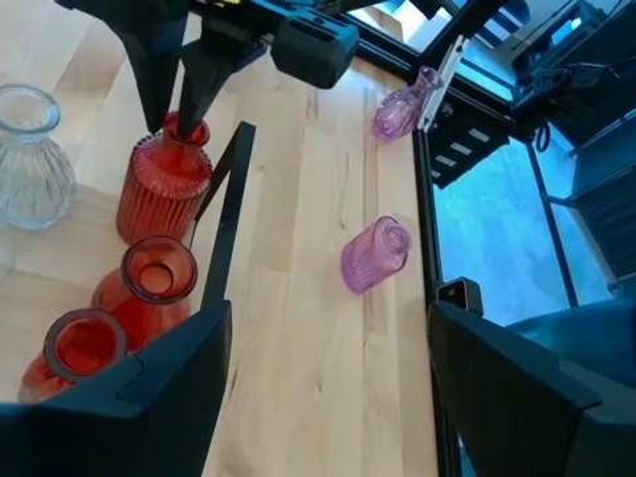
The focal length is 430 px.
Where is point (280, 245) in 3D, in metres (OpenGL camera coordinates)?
(-0.043, -0.008, -0.472)

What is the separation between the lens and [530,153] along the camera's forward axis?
272.9cm

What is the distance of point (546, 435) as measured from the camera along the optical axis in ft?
0.218

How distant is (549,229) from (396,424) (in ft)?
7.585

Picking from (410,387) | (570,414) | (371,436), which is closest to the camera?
(570,414)

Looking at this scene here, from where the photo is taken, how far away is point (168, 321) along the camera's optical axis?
25.4cm

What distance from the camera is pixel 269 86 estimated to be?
0.581 meters

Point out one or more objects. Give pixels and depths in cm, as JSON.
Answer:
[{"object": "shelf", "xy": [78, 252], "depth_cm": 31.9}]

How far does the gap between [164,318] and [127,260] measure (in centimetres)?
4.3

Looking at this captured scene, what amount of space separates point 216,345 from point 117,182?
14.72 inches

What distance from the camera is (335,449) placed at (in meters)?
0.397

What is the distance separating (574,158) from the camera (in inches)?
116.07

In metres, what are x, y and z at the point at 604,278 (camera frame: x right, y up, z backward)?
(1.590, -0.225, -2.477)

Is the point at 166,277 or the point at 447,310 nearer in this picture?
the point at 447,310

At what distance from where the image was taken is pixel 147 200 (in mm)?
284

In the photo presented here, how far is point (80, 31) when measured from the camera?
18.34 inches

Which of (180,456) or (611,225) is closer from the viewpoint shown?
(180,456)

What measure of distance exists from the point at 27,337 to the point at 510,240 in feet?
7.306
